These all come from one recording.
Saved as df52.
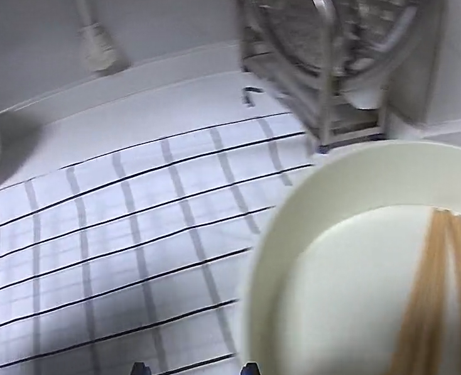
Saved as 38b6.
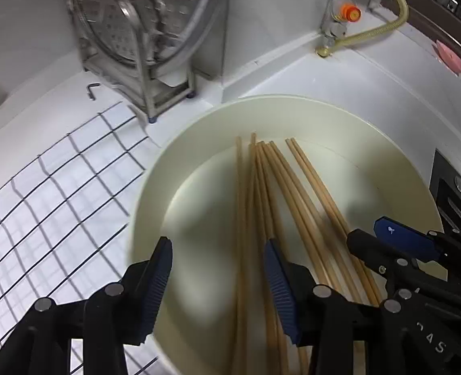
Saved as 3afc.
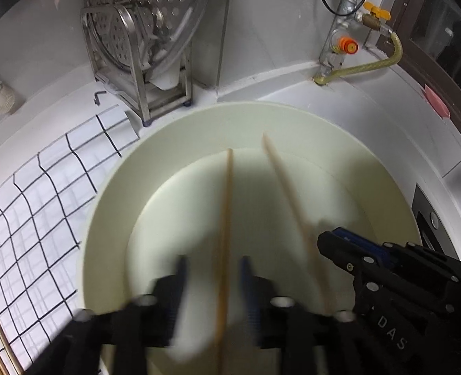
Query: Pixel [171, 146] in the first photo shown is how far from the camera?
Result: 354 millimeters
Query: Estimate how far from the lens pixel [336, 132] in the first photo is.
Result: 371 millimeters
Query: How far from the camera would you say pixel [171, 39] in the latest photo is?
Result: 151 millimeters
